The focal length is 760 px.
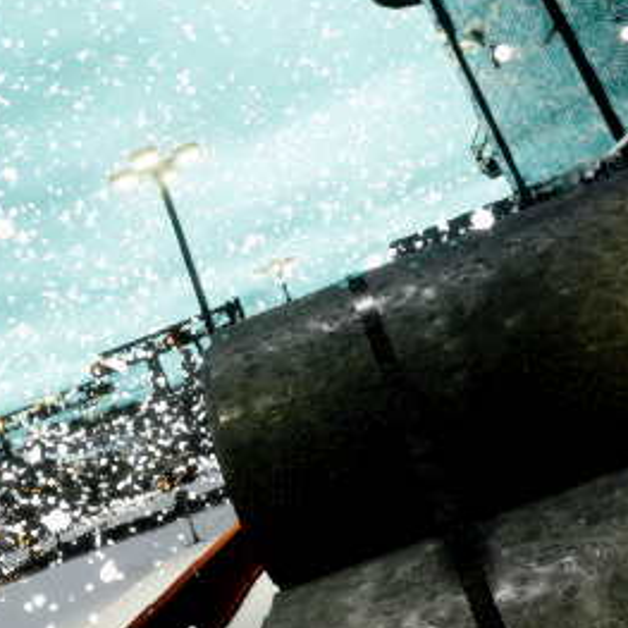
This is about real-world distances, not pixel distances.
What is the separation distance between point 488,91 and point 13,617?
893 inches

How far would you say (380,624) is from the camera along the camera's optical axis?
4.33 m

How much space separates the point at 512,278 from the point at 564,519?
4.91ft

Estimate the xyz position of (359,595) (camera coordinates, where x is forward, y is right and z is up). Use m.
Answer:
(4.56, 0.23, -1.51)

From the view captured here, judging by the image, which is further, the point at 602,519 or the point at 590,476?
the point at 590,476

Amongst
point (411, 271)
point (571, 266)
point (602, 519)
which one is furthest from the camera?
point (411, 271)

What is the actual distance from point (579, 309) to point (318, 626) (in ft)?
7.97

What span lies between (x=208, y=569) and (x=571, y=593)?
33.0ft

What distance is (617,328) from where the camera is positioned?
4.89m

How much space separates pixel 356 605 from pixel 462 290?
2.02 m

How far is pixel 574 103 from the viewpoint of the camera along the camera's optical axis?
1489cm

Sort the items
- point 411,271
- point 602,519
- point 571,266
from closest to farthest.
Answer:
point 602,519, point 571,266, point 411,271

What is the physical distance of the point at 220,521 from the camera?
94.7 feet

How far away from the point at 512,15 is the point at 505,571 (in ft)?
47.6

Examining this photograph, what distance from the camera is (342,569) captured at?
4952 mm

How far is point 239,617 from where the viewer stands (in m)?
13.4

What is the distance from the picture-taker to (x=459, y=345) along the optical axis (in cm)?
503

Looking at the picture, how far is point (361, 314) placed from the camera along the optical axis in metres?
5.30

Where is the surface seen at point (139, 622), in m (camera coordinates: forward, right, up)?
(10.00, -2.19, -3.68)

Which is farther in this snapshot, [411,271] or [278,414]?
[411,271]

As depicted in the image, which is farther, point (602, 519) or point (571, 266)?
point (571, 266)

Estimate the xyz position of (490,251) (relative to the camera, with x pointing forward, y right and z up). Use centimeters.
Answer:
(535, 120, 47)

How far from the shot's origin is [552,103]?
52.8 ft
